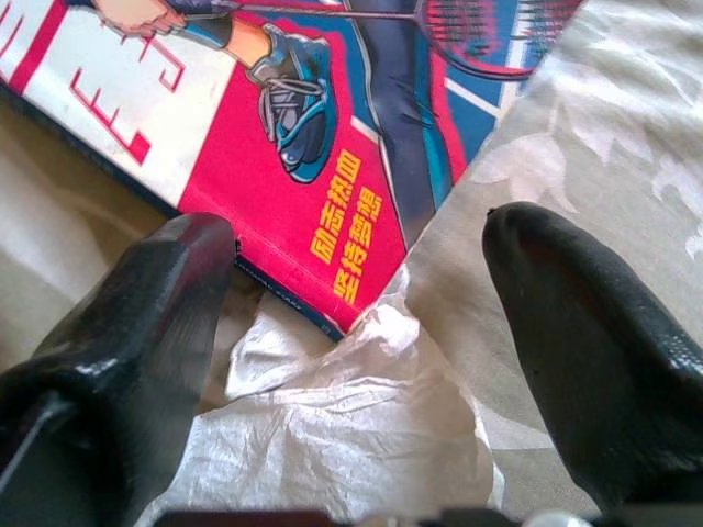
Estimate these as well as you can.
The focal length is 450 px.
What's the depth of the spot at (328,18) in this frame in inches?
4.8 inches.
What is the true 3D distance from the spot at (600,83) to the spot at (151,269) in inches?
6.2 inches.
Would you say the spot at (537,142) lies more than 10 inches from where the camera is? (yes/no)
No.
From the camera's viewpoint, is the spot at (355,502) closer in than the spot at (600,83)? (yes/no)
Yes.
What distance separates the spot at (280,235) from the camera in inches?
4.1 inches.
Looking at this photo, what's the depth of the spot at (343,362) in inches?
3.8 inches.
